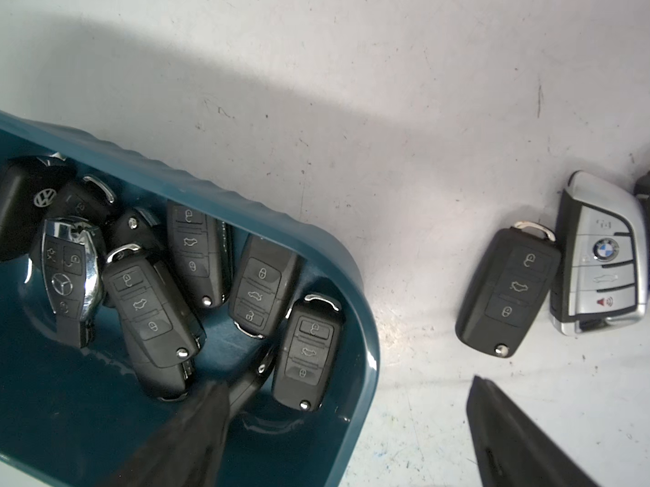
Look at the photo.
The black flip-style car key at x=271, y=266 lies to the gripper's left.
The along-axis distance from the fingertips to the black flip-style car key at x=271, y=266 works out to 7 centimeters.
